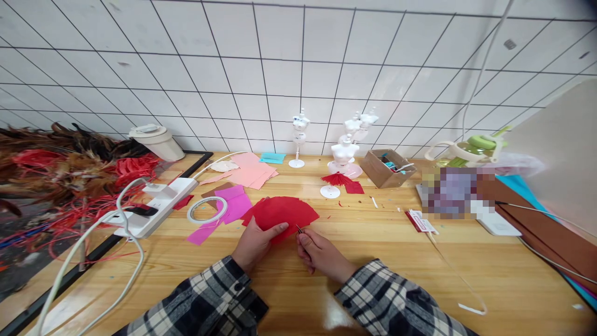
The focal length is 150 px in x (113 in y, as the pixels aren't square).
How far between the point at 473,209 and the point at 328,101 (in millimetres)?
543

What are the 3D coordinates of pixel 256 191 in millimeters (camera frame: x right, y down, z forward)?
(-147, 89, 454)

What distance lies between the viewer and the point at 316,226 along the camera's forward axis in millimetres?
367

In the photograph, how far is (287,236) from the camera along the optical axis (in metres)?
0.30

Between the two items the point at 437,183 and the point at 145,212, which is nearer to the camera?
the point at 145,212

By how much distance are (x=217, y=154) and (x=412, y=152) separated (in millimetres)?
831

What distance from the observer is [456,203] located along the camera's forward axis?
0.38 metres

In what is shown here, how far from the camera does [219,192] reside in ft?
1.44

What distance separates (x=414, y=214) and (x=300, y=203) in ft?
1.05

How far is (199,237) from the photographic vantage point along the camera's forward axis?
0.34 meters

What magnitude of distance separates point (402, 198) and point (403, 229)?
137 millimetres

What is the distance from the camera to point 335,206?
0.42 meters

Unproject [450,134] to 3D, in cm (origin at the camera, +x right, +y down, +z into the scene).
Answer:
(53.7, -17.5, 53.3)

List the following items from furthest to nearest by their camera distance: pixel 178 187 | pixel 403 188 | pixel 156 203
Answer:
pixel 403 188 > pixel 178 187 > pixel 156 203

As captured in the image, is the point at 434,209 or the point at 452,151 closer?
the point at 434,209

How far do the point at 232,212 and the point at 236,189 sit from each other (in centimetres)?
9.4

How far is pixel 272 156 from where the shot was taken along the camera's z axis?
1.973 feet

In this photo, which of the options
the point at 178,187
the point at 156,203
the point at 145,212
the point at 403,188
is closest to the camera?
the point at 145,212

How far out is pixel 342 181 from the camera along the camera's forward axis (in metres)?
0.37

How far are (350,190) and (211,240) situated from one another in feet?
1.34

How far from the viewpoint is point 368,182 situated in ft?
1.70

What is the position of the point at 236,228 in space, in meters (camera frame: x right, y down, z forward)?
(-0.166, 0.189, 0.358)

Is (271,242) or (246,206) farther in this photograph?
(246,206)
